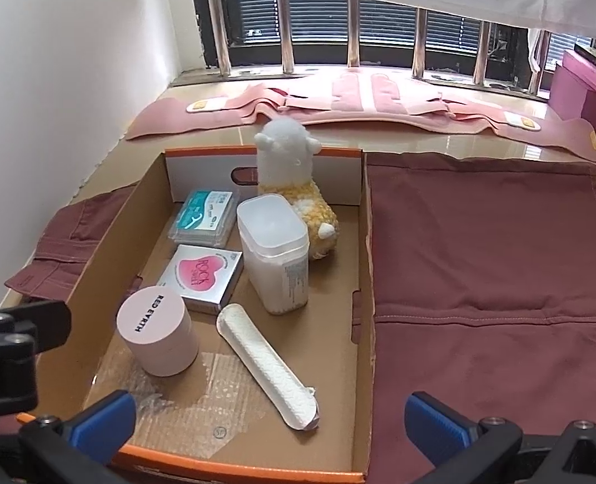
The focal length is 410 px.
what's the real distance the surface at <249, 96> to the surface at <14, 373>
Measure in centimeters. Approximately 68.0 cm.
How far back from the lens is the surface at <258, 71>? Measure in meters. Approximately 0.830 m.
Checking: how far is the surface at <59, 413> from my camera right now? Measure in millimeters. Approximately 255 mm.
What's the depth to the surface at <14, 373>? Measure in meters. Approximately 0.080 m.
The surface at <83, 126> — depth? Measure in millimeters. Approximately 548 mm.
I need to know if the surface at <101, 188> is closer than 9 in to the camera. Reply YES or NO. NO.
